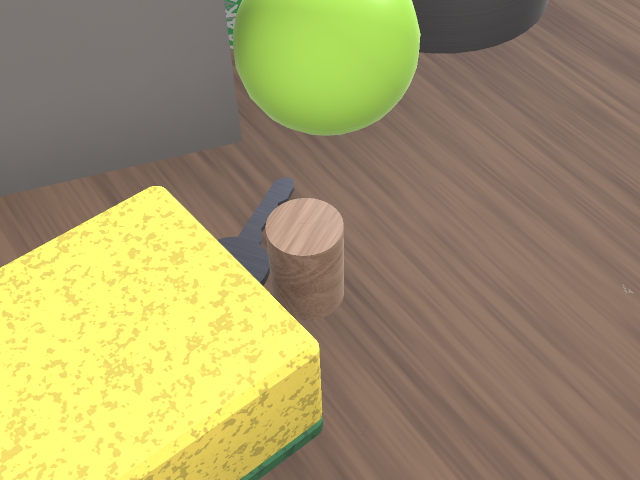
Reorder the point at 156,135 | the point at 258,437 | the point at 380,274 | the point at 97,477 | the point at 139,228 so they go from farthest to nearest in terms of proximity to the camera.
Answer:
the point at 156,135
the point at 380,274
the point at 139,228
the point at 258,437
the point at 97,477

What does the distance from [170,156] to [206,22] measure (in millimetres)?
55

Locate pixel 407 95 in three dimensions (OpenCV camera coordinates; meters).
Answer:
(0.033, -0.055, 0.321)

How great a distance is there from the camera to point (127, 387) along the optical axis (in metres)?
0.19

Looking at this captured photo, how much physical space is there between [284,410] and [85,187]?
12.8 centimetres

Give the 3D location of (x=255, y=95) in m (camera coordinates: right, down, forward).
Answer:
(-0.022, -0.048, 0.285)

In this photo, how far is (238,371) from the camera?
0.638ft

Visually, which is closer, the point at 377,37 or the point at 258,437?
the point at 258,437

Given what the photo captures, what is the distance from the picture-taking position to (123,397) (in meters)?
0.19

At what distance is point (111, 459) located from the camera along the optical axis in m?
0.18

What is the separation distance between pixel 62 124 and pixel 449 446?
0.521ft

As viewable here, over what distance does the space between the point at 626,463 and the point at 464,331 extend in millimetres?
56

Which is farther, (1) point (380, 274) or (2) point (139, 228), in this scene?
(1) point (380, 274)

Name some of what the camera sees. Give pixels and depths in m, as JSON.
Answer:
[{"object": "cylinder", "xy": [306, 257], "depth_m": 0.231}]

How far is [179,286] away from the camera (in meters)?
0.21

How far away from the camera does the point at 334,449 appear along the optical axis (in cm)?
22.5

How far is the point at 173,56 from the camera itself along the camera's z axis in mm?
271

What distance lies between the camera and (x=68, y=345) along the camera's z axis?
0.20 meters
